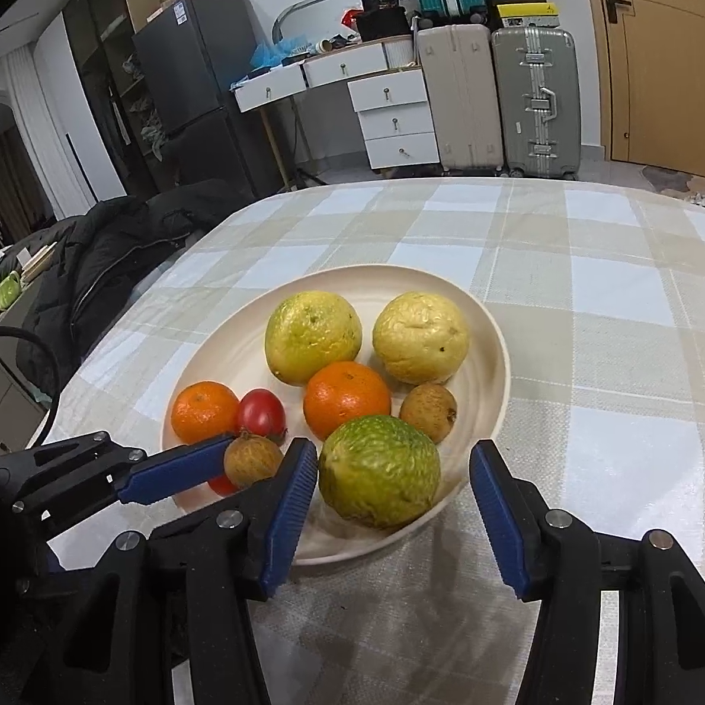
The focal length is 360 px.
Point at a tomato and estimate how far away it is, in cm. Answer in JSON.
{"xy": [259, 409], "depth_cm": 19.2}
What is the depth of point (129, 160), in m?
2.014
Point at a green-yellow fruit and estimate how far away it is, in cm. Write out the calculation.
Location: (315, 329)
Endpoints: (265, 356), (355, 311)
Apparent size = √((355 - 265)² + (356 - 311)²) = 101 px
Actual size ≈ 5.8 cm
Depth = focal length · actual size / apparent size = 360 · 5.8 / 101 = 20.7 cm
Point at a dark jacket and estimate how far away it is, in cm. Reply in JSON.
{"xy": [124, 238], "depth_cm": 64.2}
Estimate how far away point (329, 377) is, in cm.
18.1
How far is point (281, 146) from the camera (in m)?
2.172
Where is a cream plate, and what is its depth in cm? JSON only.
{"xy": [229, 358], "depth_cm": 25.4}
